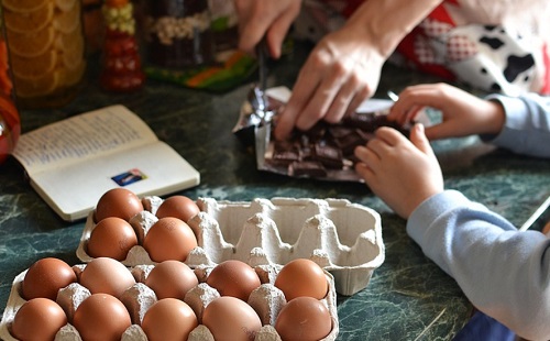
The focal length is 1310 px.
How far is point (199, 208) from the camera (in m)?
1.119
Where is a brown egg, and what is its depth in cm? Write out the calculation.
Pixel: (107, 276)
Edges: (80, 274), (134, 281)
Span in pixels = sqrt((134 - 80)**2 + (281 - 274)**2) = 54 px
Real span ~ 4.1 cm
Distance from the camera = focal length * real span / span in pixels = 1310 * 4.1 / 54 = 99.5 cm
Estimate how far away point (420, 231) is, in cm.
113.8
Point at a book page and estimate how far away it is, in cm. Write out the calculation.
Pixel: (103, 174)
Edges: (37, 191), (189, 165)
Span in pixels = sqrt((189 - 37)**2 + (191 - 165)**2) = 154 px
Real span ~ 14.3 cm
Distance from the camera = focal length * real span / span in pixels = 1310 * 14.3 / 154 = 121.6 cm
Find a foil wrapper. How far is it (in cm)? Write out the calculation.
Pixel: (312, 142)
Edges: (242, 140), (427, 122)
Span in pixels = sqrt((427 - 242)**2 + (140 - 122)**2) = 186 px
Real span ~ 18.2 cm
Distance from the camera = focal length * real span / span in pixels = 1310 * 18.2 / 186 = 128.2 cm
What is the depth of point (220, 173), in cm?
125.5
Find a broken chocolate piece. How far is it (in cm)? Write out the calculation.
Pixel: (307, 168)
Edges: (288, 167), (326, 169)
Span in pixels = sqrt((326 - 288)**2 + (169 - 167)**2) = 38 px
Real span ~ 3.6 cm
Distance from the camera = focal length * real span / span in pixels = 1310 * 3.6 / 38 = 124.1 cm
